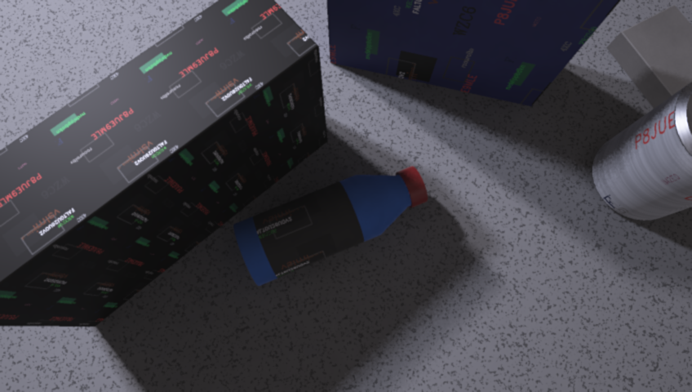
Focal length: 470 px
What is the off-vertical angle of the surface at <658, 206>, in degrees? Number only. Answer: 0
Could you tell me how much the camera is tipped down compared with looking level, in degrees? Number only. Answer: 74
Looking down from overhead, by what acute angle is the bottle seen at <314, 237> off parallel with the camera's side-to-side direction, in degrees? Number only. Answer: 23
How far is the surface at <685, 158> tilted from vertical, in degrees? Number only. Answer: 0
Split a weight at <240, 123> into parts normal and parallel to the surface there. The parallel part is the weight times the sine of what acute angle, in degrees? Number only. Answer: 90
